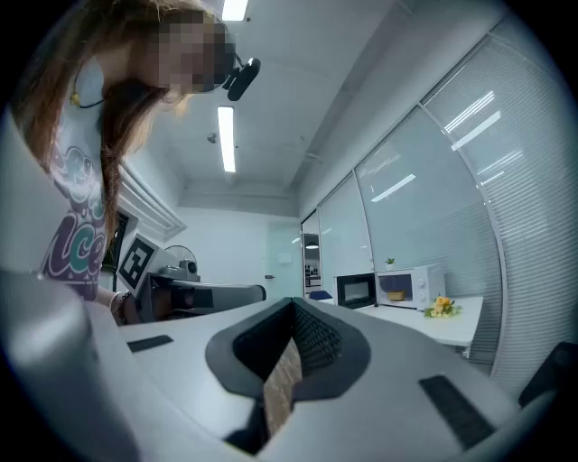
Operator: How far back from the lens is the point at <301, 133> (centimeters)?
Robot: About 208.1 centimeters
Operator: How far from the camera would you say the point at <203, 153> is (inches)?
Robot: About 89.3 inches
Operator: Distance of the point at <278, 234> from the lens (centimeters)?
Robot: About 316.6 centimeters
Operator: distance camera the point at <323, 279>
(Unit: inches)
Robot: About 84.0 inches
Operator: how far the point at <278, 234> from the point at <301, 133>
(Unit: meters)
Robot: About 2.146 meters
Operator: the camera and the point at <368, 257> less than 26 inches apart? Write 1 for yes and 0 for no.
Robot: 0
